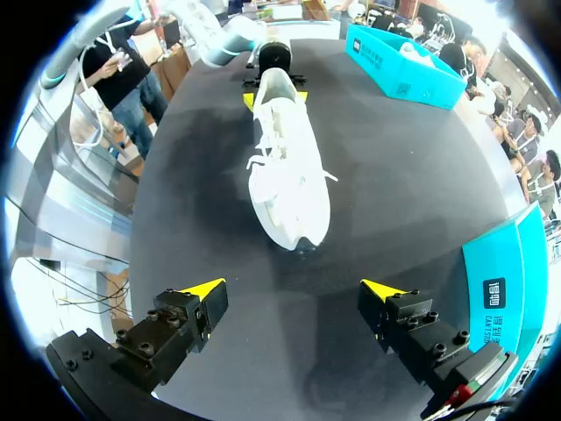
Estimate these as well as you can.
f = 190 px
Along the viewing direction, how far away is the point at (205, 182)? around 298 millimeters
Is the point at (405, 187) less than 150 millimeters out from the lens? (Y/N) N
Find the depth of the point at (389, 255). around 246 millimeters
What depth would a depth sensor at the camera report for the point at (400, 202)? around 275 millimeters
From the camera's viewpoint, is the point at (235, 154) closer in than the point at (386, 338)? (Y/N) N
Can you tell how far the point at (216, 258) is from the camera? around 253 millimeters
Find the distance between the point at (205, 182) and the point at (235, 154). around 75 millimeters
